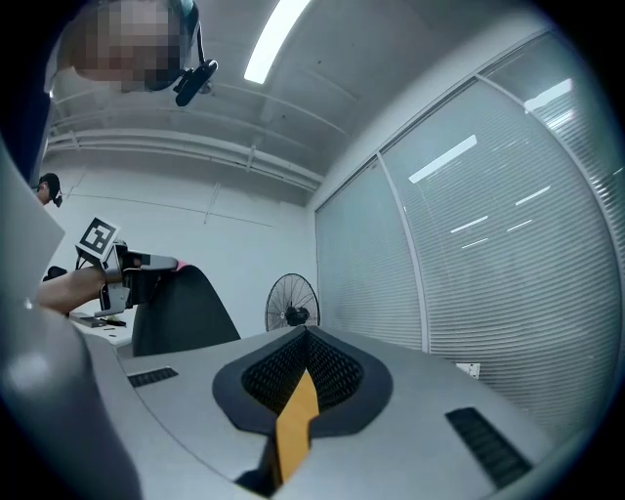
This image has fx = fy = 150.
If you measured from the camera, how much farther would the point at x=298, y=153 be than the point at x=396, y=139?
1.09 m

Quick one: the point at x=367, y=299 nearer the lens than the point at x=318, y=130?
Yes

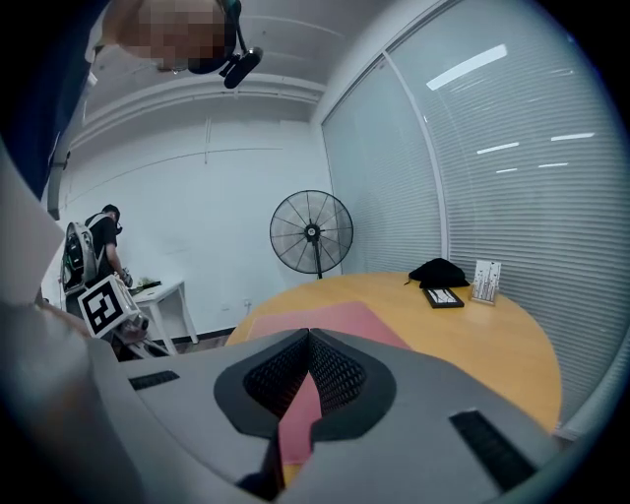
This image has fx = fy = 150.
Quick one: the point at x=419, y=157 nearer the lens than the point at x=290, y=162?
Yes

